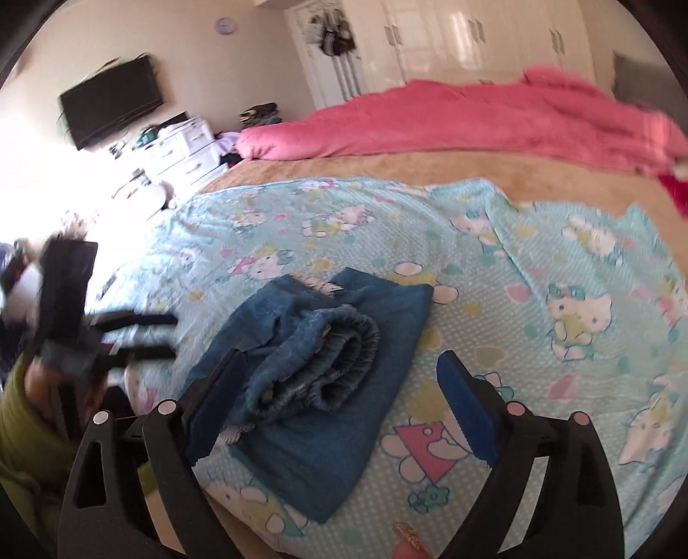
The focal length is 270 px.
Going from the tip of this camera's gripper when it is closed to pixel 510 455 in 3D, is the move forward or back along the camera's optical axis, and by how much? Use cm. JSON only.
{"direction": "back", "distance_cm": 8.2}

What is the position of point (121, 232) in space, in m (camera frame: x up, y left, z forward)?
(0.300, 1.297, 1.132)

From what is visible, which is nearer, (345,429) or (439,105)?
(345,429)

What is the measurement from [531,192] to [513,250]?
211 millimetres

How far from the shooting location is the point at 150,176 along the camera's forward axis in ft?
4.055

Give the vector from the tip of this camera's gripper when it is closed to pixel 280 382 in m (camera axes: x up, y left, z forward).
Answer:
(-0.038, 0.047, 0.056)

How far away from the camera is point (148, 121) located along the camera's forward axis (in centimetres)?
125.6

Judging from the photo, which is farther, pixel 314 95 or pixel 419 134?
pixel 314 95

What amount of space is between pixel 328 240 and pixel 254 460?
0.322 m

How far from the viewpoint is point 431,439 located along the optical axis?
0.164m

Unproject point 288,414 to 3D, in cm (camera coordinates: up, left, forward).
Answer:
(-10.6, 4.3, 19.2)

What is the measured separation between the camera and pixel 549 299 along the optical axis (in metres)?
0.221

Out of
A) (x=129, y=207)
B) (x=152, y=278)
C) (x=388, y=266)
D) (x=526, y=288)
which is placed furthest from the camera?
(x=129, y=207)

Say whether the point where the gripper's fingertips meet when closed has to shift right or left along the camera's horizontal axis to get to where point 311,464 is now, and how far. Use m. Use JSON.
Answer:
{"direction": "left", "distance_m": 0.024}

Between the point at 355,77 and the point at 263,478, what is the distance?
3573mm

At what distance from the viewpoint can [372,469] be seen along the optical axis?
15.9 centimetres

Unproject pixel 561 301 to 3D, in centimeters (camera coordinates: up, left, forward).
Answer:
(-2.0, -24.1, 21.4)

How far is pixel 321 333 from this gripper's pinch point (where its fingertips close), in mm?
77

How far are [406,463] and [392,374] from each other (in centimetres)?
7.5

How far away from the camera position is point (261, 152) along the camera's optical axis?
892 millimetres

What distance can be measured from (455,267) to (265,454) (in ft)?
0.933

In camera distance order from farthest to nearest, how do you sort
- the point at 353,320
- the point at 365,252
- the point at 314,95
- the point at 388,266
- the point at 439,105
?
the point at 314,95
the point at 439,105
the point at 365,252
the point at 388,266
the point at 353,320

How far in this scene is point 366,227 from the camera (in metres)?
0.403

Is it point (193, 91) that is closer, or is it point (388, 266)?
point (388, 266)

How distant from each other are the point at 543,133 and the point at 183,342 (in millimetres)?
952

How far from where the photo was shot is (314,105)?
2946mm

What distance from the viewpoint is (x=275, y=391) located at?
0.183 metres
